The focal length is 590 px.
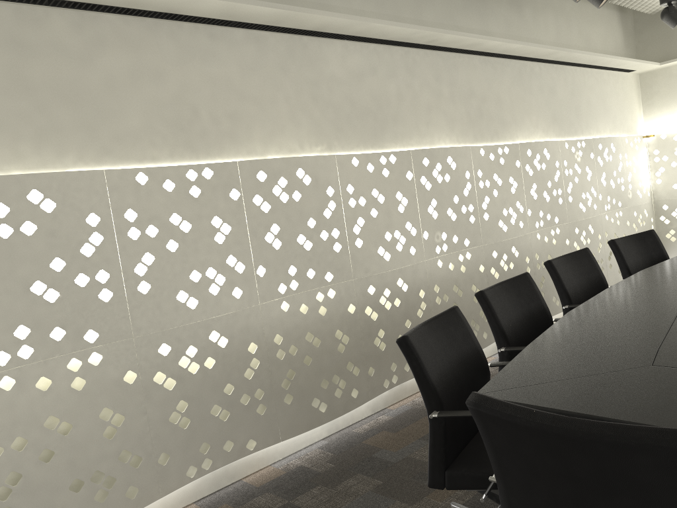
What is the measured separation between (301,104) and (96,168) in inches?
43.4

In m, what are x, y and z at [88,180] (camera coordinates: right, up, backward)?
(-0.93, 0.27, -2.17)

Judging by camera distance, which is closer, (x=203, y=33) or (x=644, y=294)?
(x=644, y=294)

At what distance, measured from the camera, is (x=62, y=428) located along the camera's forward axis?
7.03 ft

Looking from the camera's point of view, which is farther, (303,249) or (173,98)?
(303,249)

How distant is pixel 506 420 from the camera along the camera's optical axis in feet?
3.40

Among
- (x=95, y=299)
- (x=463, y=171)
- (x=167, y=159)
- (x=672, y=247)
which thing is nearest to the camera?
(x=95, y=299)

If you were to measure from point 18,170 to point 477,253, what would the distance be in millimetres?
2695

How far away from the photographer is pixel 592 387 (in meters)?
1.33

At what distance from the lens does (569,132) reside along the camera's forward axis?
4843 mm

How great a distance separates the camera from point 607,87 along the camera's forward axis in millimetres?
5361

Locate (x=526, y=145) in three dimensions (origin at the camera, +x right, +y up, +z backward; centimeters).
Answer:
(136, 78, -425)

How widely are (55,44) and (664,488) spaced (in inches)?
90.8

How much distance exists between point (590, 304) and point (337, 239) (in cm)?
128

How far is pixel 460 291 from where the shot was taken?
377 cm

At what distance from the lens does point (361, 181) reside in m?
3.14

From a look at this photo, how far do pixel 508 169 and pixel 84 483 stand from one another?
127 inches

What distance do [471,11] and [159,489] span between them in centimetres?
345

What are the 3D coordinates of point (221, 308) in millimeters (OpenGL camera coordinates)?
(-500, -234, -2512)

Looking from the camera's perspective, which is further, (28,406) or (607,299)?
(607,299)

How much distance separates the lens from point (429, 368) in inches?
65.8

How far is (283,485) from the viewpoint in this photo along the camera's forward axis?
2.51m

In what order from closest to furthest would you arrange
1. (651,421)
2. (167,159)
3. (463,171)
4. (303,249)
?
1. (651,421)
2. (167,159)
3. (303,249)
4. (463,171)
